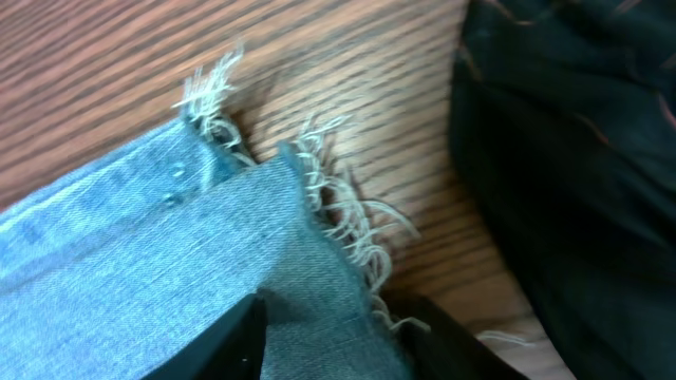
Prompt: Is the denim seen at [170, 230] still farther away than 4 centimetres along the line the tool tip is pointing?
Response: nope

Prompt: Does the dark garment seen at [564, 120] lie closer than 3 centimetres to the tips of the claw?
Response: nope

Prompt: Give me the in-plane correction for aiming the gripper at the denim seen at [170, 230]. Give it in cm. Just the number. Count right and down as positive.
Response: -4.9, -1.7

